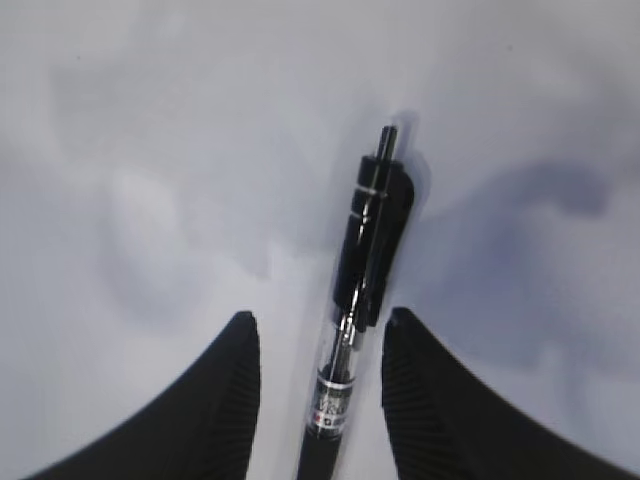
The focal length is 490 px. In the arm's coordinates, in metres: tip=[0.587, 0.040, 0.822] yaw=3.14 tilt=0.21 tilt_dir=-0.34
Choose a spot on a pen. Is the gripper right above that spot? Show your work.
Pen: at (365, 281)
Spot straight below the gripper: (329, 286)
Gap right in the picture ~ 0.010 m
Gap up in the picture ~ 0.002 m
Picture right, in the arm's axes = (cos(yaw), sin(yaw)) = (cos(3.14), sin(3.14)) = (-1.000, 0.002)
Picture up, in the arm's axes = (-sin(yaw), cos(yaw)) = (-0.002, -1.000)
Move = gap right * picture right + gap up * picture up = 0.010 * (-1.000, 0.002) + 0.002 * (-0.002, -1.000) = (-0.010, -0.002) m
New position = tip + move = (0.587, 0.040) + (-0.010, -0.002) = (0.577, 0.038) m
Distance to move = sqrt((-0.010)**2 + (-0.002)**2) = 0.010 m
Lined up (within 0.02 m)? 0.010 < 0.02, so yes
